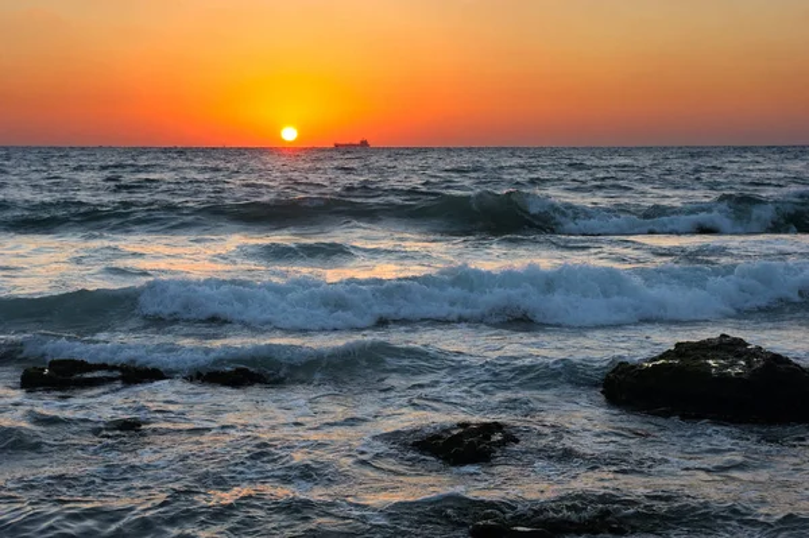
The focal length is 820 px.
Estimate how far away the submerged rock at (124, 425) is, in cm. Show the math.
Opposite edges: (105, 425), (142, 424)
True span ≈ 32.5 cm
Apparent span = √((142 − 105)² + (425 − 424)²) = 37 px
Distance from the camera = focal length × true span ÷ apparent span = 820 × 32.5 ÷ 37 = 720.3 cm
